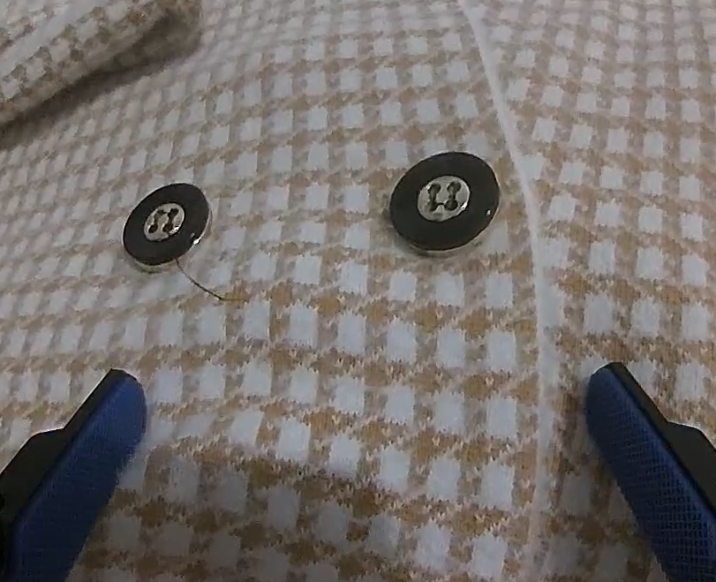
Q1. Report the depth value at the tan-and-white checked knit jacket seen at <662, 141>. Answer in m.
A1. The camera is 0.126 m from the tan-and-white checked knit jacket seen at <662, 141>.

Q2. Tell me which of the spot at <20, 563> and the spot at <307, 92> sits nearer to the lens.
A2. The spot at <20, 563> is closer to the camera.

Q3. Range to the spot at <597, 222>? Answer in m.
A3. The depth is 0.119 m.

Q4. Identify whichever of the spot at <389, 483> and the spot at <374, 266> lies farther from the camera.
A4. The spot at <374, 266> is farther.

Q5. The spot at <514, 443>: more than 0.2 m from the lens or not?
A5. No.

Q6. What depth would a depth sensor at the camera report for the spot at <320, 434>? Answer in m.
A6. Depth: 0.104 m.

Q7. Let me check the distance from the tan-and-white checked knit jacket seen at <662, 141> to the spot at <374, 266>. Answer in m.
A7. About 0.085 m.

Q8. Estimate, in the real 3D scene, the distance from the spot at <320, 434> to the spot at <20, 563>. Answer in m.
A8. About 0.062 m, straight-line.

